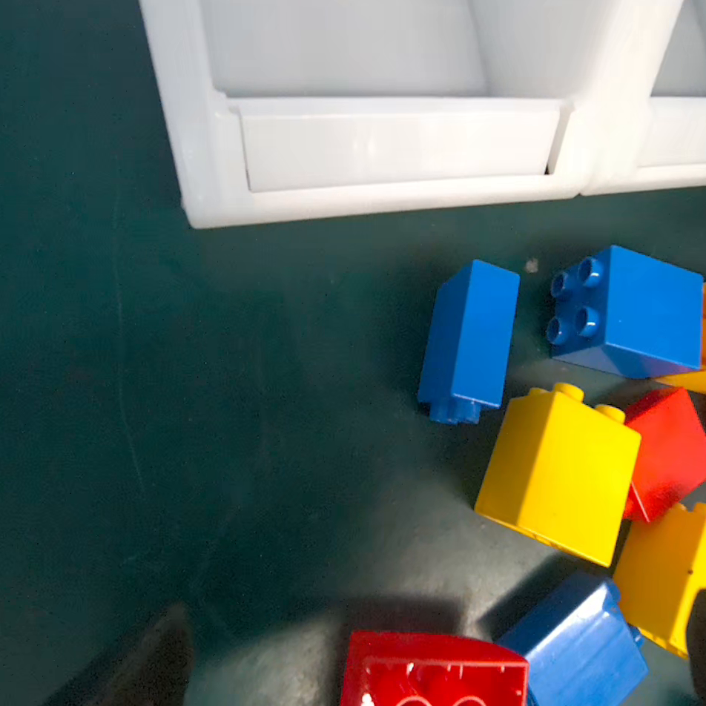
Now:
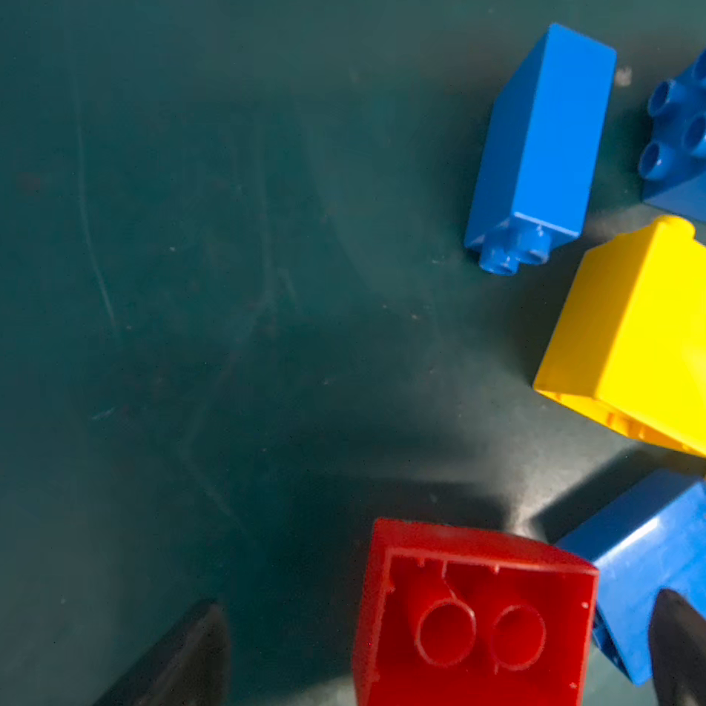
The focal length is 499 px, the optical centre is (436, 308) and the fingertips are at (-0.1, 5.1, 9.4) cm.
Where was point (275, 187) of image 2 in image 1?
[270, 366]
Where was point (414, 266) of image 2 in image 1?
[378, 419]
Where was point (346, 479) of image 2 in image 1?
[326, 599]
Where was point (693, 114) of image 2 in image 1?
[579, 304]
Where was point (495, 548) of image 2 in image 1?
[448, 650]
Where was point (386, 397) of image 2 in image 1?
[358, 526]
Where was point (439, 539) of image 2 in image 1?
[403, 646]
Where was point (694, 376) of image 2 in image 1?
[588, 504]
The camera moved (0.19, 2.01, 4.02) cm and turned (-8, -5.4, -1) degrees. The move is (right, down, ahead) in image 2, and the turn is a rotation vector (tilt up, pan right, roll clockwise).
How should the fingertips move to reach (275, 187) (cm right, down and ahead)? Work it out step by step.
Same point in image 1: (270, 366)
Lens distortion: small, but non-square pixels can throw off triangulation
Depth by eye ≈ 11.5 cm
Right of the camera ≈ -3.7 cm
Down from the camera ≈ -2.6 cm
From the fingertips = (right, down, depth) − fingertips = (-3.7, -2.6, 11.5) − (-0.1, 5.1, 9.4) = (-3.6, -7.7, 2.1) cm
Between the fingers? no
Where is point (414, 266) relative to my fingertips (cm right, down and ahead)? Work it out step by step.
Same point in image 1: (378, 419)
Lens distortion: small, but non-square pixels can throw off triangulation
Depth by eye ≈ 12.2 cm
Right of the camera = (x − centre x) × depth ÷ focal length = (414 − 436) × 12.2 ÷ 499 = -0.5 cm
Down from the camera = (y − centre y) × depth ÷ focal length = (266 − 308) × 12.2 ÷ 499 = -1.0 cm
From the fingertips = (right, down, depth) − fingertips = (-0.5, -1.0, 12.2) − (-0.1, 5.1, 9.4) = (-0.4, -6.1, 2.8) cm
Between the fingers? no
